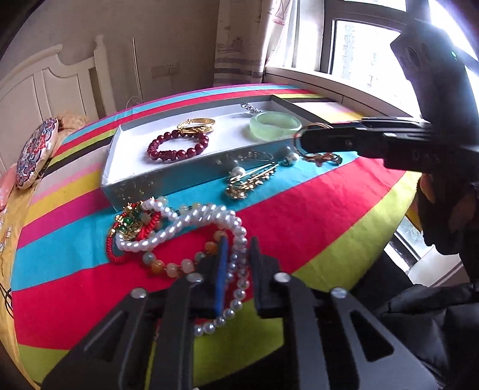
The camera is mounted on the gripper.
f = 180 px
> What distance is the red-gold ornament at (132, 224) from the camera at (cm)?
13.3
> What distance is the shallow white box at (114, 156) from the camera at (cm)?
18.3
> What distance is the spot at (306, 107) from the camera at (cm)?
38.2
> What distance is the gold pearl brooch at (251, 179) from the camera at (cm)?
17.7
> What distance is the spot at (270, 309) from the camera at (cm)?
6.4
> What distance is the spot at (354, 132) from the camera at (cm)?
10.0
